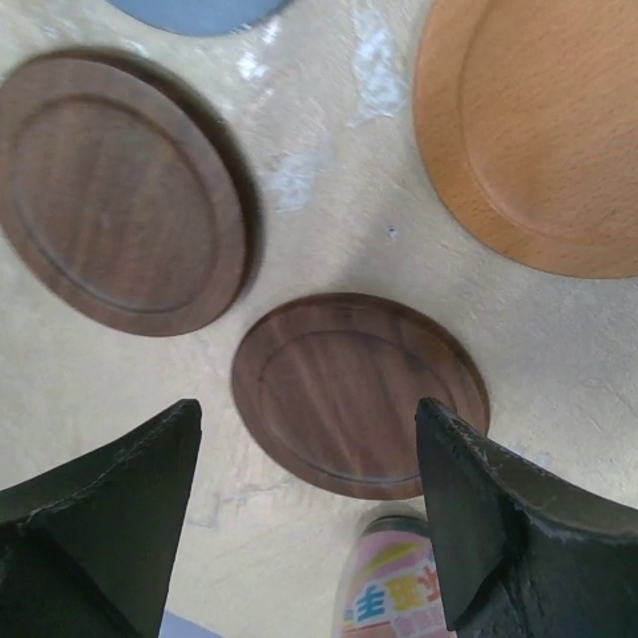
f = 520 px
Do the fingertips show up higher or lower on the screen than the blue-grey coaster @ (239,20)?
lower

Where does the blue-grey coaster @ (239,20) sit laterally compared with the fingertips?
15 millimetres to the left

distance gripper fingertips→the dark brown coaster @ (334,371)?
26 millimetres

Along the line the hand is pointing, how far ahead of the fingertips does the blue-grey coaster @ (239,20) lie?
56 millimetres

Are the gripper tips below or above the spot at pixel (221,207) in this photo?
below

